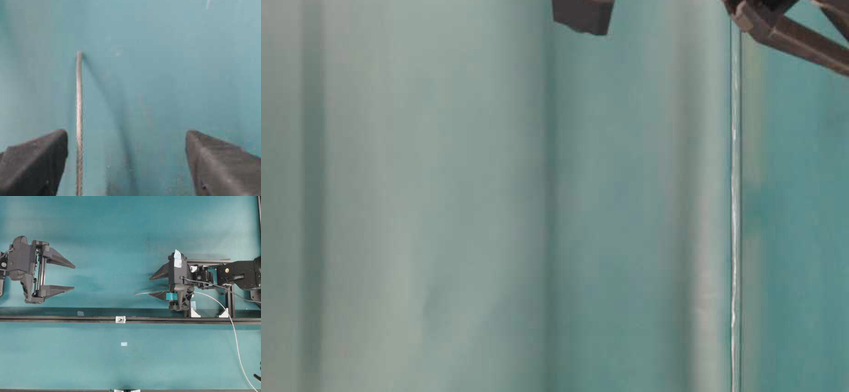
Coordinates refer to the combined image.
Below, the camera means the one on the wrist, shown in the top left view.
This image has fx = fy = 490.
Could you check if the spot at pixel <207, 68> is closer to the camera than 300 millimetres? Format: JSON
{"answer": true}
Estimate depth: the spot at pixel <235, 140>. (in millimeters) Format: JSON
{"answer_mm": 197}
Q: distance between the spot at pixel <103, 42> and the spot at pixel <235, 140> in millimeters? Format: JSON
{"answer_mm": 70}
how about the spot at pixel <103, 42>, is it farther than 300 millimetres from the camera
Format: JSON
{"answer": false}
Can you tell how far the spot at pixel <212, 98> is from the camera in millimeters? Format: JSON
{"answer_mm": 204}
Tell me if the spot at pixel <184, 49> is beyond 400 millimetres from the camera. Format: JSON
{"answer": false}
